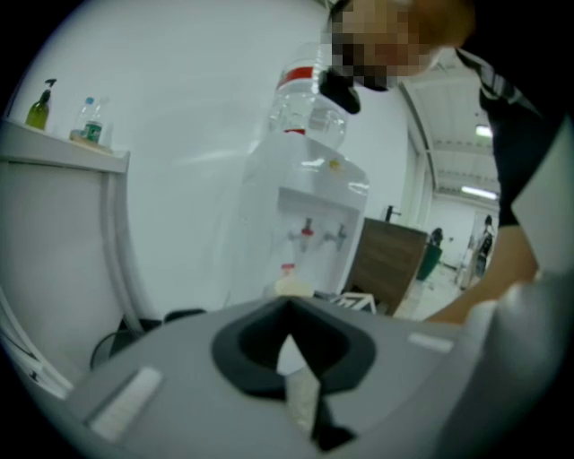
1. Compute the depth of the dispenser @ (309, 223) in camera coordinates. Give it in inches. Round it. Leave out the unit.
10
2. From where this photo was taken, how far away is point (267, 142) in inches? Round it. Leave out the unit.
8
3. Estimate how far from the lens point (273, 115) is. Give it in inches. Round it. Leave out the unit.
12
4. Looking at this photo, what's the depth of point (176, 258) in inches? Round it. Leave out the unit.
16
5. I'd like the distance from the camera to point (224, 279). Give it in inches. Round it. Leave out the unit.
20
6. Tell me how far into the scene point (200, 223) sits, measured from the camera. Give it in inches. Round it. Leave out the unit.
17
